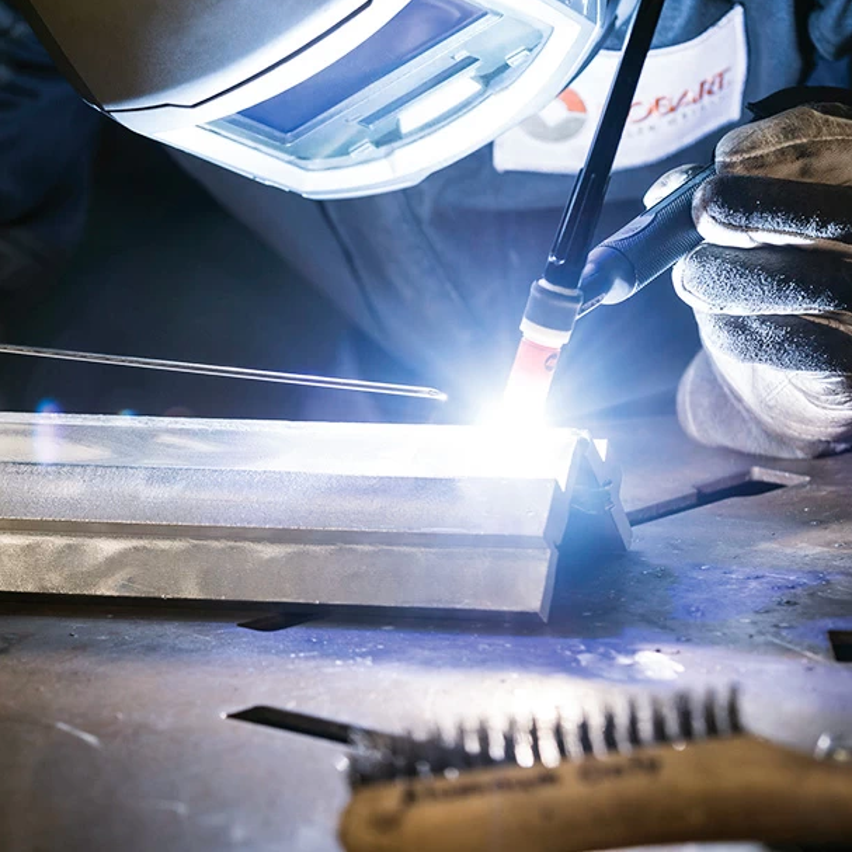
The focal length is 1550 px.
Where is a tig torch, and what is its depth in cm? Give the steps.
Location: (600, 287)
Endpoints: (504, 399), (715, 169)
Span in pixels = sqrt((715 - 504)^2 + (399 - 169)^2) = 312 px
True span ≈ 9.0 cm
Distance from the camera = focal length * true span / span in pixels = 1550 * 9.0 / 312 = 44.7 cm
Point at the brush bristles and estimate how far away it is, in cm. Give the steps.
Location: (545, 739)
Endpoints: (348, 764), (736, 713)
Span in pixels = sqrt((736 - 348)^2 + (764 - 713)^2) = 391 px
True span ≈ 7.7 cm
Distance from the camera = focal length * true span / span in pixels = 1550 * 7.7 / 391 = 30.5 cm
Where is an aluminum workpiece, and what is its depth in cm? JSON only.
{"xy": [197, 508], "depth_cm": 43.4}
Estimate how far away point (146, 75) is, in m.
0.43
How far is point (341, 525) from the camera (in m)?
0.42
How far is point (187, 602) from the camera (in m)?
0.43
